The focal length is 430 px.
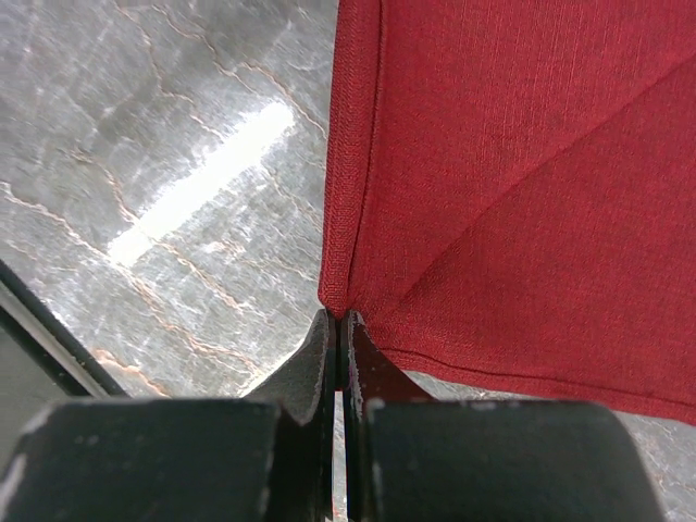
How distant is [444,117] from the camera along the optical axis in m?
0.186

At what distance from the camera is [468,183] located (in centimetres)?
19.1

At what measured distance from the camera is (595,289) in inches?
7.99

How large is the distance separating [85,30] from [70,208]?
0.266ft

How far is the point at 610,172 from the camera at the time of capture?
0.192m

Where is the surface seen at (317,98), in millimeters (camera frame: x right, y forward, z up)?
(-13, 196, 76)

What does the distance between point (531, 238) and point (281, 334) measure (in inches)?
5.06

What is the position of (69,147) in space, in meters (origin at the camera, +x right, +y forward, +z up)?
(-0.130, 0.198, 0.054)

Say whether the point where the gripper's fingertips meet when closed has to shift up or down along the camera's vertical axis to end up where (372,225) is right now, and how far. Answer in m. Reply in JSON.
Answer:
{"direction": "up", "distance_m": 0.037}

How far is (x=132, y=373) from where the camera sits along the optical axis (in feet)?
0.708

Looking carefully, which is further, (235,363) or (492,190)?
(235,363)

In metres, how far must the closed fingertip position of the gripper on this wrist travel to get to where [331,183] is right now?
0.066

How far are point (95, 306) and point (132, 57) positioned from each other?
12.0 cm

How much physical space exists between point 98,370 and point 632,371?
26.9 cm

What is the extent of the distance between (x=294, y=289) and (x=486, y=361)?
100mm

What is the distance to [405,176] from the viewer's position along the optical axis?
0.189 m

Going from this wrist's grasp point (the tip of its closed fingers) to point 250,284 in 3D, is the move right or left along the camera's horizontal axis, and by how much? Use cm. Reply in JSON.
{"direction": "left", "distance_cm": 4.5}

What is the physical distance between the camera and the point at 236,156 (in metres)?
0.200

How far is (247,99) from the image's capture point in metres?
0.196

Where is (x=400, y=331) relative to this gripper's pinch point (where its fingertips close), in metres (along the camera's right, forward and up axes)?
(0.027, 0.048, -0.011)

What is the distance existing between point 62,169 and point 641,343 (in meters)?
0.292

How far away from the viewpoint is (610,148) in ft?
0.622

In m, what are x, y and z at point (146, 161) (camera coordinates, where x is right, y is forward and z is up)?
(-0.094, 0.200, 0.047)
